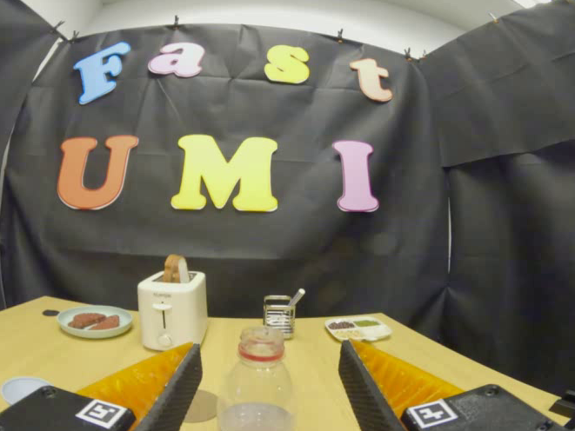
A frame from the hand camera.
Query: What's the distance to the bottle near column 257, row 407 from the camera position (centimetres)?
Result: 15.5
Query: Which one's further back, point column 377, row 107 or point column 501, row 159?
Result: point column 377, row 107
Query: Point column 63, row 374 nearer to the lens than point column 197, row 335?
Result: Yes
Query: How far does point column 260, row 132 lie from the point of view of this shot (centimetres)?
Result: 97.1
Query: Find the distance between point column 351, row 228 and the camera. Answer in centimetres.
Result: 95.7
Query: The bottle near column 257, row 407 is how far from point column 260, row 132 (centimetres)?
Result: 95.7
Query: Would you say point column 268, row 134 lies more than 200 cm from where the camera is?
Result: No
